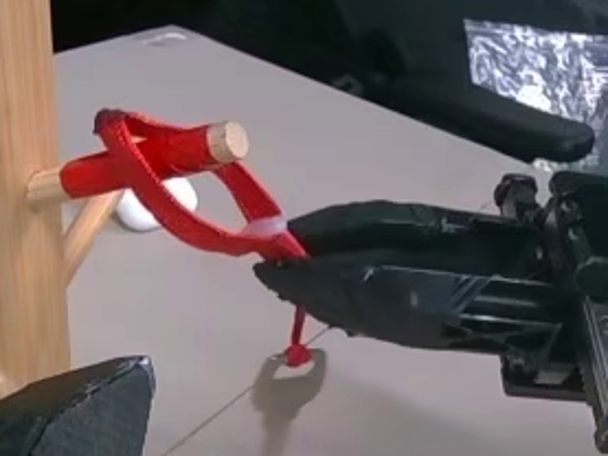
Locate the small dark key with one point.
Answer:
(286, 389)

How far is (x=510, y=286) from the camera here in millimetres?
218

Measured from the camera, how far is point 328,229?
233 mm

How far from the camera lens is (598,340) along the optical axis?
201 mm

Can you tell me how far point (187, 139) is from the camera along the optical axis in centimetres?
20.7

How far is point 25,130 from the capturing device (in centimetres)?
22.9

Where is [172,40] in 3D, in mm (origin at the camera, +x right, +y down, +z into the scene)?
(-126, -180, 884)

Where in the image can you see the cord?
[172,178]

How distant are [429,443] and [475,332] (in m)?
0.208

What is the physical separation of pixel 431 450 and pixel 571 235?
0.217m

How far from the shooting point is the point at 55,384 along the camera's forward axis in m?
0.091

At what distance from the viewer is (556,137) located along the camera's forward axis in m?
0.941

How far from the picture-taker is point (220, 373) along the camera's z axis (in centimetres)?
44.4

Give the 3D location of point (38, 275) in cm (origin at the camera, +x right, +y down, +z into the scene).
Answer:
(-7.5, 1.4, 25.3)
